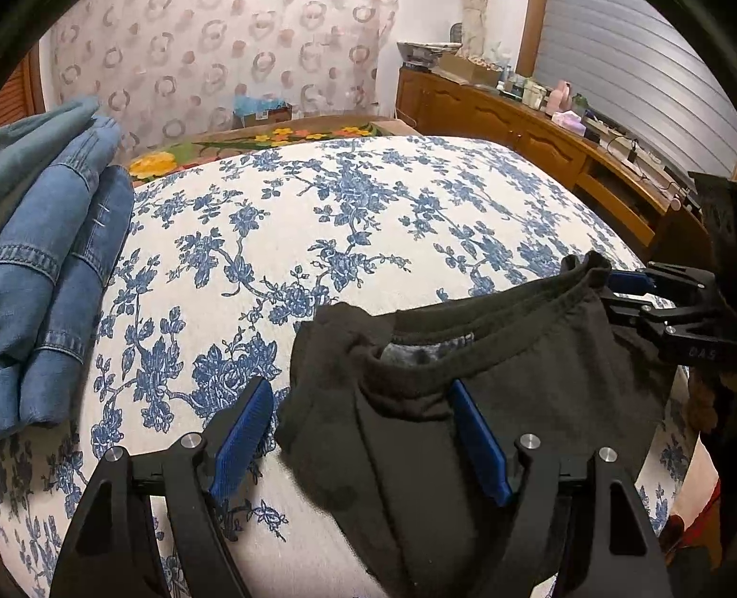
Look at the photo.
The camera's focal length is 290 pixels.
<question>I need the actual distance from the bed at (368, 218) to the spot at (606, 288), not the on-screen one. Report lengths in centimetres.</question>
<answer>~18.0 cm</answer>
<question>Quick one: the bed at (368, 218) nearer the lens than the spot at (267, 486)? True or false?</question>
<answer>False</answer>
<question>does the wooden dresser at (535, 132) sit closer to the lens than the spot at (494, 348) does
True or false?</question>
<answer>False</answer>
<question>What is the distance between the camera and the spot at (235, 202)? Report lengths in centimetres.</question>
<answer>~21.0 cm</answer>
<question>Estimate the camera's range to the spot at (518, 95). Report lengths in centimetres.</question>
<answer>~125.9 cm</answer>
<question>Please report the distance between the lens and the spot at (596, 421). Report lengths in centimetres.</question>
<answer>~10.2 cm</answer>
